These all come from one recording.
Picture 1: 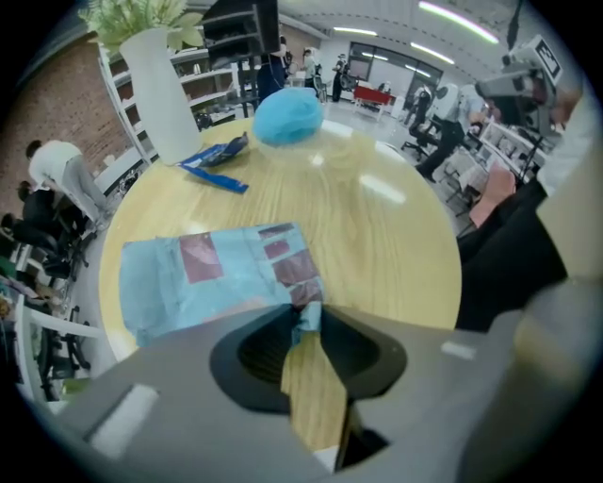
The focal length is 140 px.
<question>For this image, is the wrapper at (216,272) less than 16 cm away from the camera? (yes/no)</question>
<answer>yes</answer>
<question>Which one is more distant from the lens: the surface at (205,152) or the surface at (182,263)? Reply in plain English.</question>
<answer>The surface at (205,152) sits farther back.</answer>
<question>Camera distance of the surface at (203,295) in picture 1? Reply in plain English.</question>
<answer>It's about 10.9 cm away.</answer>
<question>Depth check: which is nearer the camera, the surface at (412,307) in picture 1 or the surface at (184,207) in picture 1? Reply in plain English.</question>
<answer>The surface at (412,307) in picture 1 is nearer.</answer>
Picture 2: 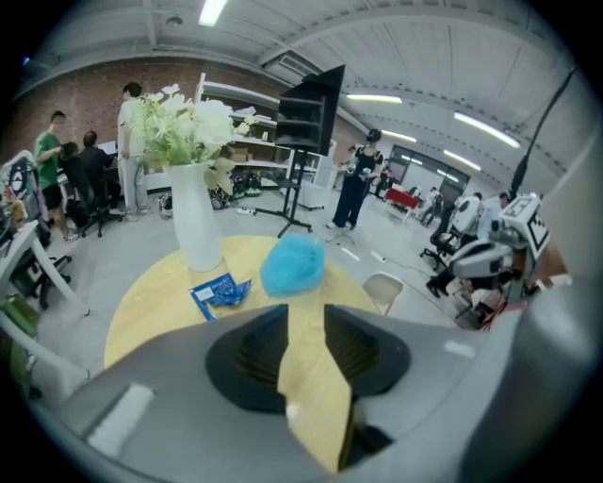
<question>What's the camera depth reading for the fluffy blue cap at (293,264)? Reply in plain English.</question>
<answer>Close to 29.9 cm.</answer>
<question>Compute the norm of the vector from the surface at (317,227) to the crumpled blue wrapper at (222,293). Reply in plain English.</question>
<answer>They're about 194.8 cm apart.</answer>
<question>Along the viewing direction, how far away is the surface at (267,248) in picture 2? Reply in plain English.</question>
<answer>Depth: 41.7 cm.</answer>
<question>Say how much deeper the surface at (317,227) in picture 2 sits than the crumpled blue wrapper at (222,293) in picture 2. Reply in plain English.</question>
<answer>I'd say 189.6 cm.</answer>
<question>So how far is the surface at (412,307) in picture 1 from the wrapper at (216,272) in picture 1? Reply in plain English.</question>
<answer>Roughly 19.2 cm in a straight line.</answer>
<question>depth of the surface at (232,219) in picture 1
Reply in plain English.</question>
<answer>14.8 cm, roughly.</answer>
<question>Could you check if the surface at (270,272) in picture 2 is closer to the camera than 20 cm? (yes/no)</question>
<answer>no</answer>
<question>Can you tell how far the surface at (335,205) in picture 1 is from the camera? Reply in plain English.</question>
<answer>Roughly 16.8 cm.</answer>
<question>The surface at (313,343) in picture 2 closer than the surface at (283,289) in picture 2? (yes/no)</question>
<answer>yes</answer>
